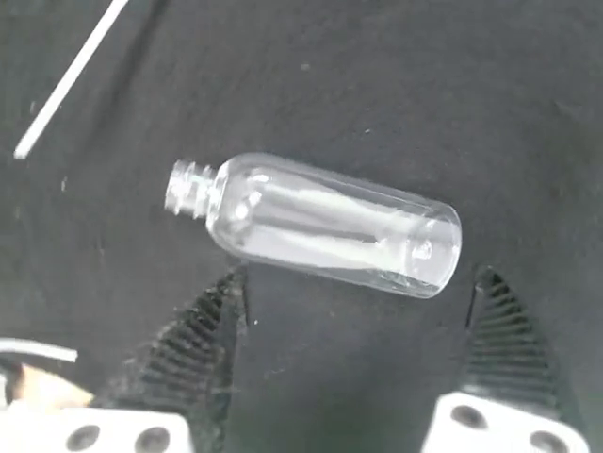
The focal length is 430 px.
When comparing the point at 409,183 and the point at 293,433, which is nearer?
the point at 409,183

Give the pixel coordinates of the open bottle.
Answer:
(331, 226)

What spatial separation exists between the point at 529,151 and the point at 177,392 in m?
0.181

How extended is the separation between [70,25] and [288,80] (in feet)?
0.270

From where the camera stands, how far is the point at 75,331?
19.8 cm

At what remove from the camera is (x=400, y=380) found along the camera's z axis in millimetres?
229

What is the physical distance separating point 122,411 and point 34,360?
0.515 feet

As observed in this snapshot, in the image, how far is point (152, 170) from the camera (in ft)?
0.581

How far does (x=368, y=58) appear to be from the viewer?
6.80 inches

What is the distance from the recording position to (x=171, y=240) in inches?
7.42

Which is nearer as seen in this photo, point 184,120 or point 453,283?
point 184,120

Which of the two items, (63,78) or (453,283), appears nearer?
(63,78)

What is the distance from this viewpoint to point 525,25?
17.5 cm

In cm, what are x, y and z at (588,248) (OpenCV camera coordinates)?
(14.7, 1.3, 21.5)

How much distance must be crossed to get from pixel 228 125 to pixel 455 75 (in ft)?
0.317

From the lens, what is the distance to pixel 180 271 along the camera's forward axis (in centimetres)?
19.4

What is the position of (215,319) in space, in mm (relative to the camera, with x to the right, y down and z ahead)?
(-20, 24, 106)

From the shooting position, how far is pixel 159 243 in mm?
188
